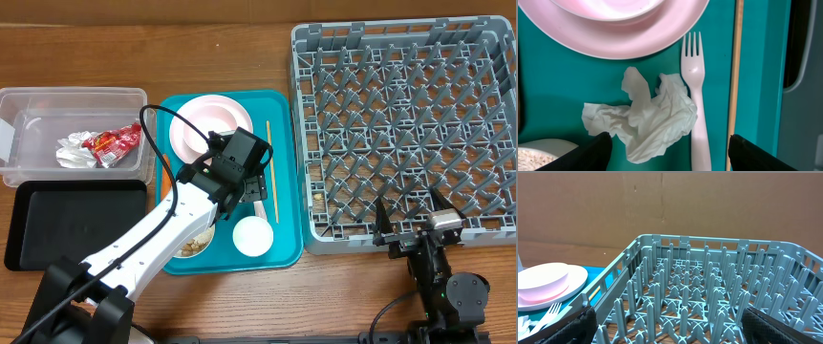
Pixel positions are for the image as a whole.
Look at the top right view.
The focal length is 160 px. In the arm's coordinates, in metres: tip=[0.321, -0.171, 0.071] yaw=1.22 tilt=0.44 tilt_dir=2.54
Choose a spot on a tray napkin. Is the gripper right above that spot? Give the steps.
Tray napkin: pixel (647, 124)
Where the gripper would land: (664, 126)
Error right in the image ≈ -0.014 m
Error up in the image ≈ 0.001 m
Image right, in the arm's axes = (cos(yaw), sin(yaw)) = (cos(1.22), sin(1.22)) = (0.344, 0.939)
Image up, in the arm's axes = (-sin(yaw), cos(yaw)) = (-0.939, 0.344)
Move = error right × image right + error up × image up = -0.014 × (0.344, 0.939) + 0.001 × (-0.939, 0.344) = (-0.006, -0.013) m
New position = tip + move = (0.321, -0.171) + (-0.006, -0.013) = (0.315, -0.184) m
Distance to move = √((-0.006)² + (-0.013)²) = 0.014 m
Lined up (within 0.02 m)? 0.014 < 0.02, so yes
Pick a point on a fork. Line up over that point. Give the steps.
Fork: pixel (695, 95)
Where the gripper would land: (664, 126)
Error right in the image ≈ 0.034 m
Error up in the image ≈ 0.023 m
Image right, in the arm's axes = (cos(yaw), sin(yaw)) = (cos(1.22), sin(1.22)) = (0.344, 0.939)
Image up, in the arm's axes = (-sin(yaw), cos(yaw)) = (-0.939, 0.344)
Move = error right × image right + error up × image up = 0.034 × (0.344, 0.939) + 0.023 × (-0.939, 0.344) = (-0.010, 0.040) m
New position = tip + move = (0.321, -0.171) + (-0.010, 0.040) = (0.311, -0.131) m
Distance to move = √((-0.010)² + 0.040²) = 0.041 m
Lined up to begin with (within 0.02 m)? 0.041 ≥ 0.02, so no
